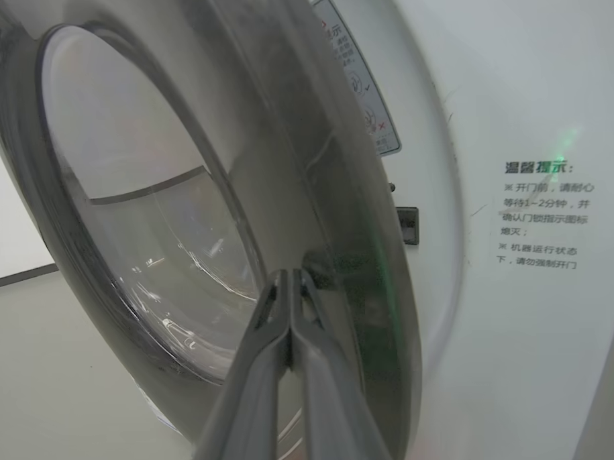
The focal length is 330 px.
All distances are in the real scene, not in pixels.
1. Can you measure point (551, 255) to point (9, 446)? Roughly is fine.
101 centimeters.
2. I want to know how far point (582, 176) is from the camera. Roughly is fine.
13 centimeters.
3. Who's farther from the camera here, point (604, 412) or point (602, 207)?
Point (604, 412).
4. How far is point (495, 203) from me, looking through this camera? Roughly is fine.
15 centimeters.
